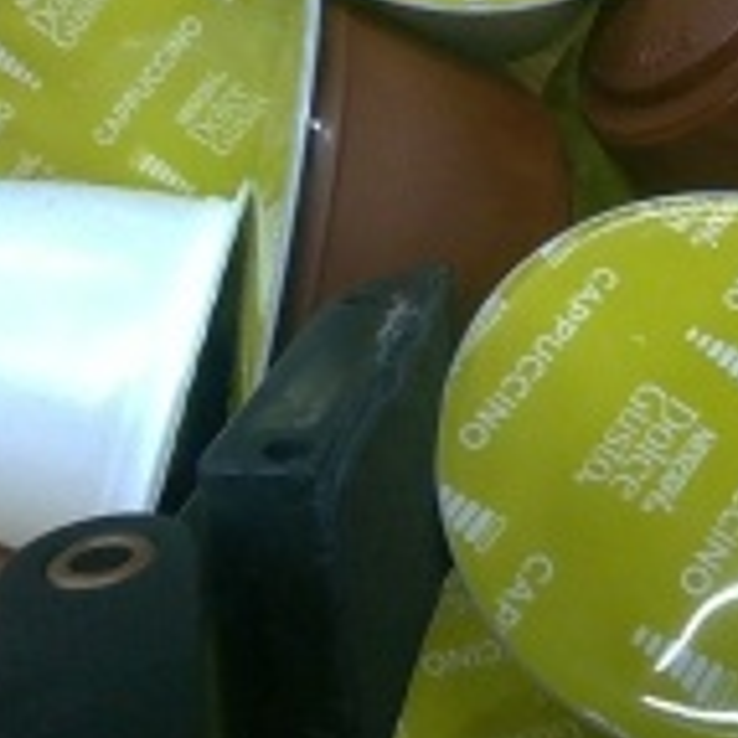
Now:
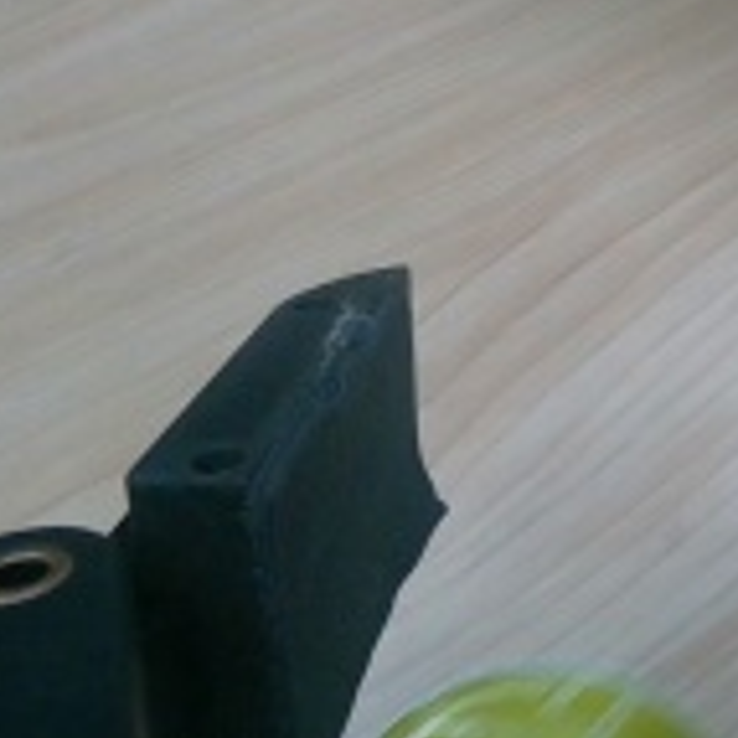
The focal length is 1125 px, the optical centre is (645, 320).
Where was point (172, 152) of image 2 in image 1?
out of view
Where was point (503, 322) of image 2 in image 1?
out of view
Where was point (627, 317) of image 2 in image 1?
out of view
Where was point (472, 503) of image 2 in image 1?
out of view
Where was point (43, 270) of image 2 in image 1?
out of view
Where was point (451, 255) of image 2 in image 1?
out of view
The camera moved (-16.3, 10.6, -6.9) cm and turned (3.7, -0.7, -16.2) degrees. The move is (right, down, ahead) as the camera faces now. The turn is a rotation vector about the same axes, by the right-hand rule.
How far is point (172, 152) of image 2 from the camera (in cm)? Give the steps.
Same point in image 1: out of view, so can't triangulate
Depth: about 24.3 cm
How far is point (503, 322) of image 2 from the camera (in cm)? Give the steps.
Same point in image 1: out of view, so can't triangulate
Depth: about 20.9 cm
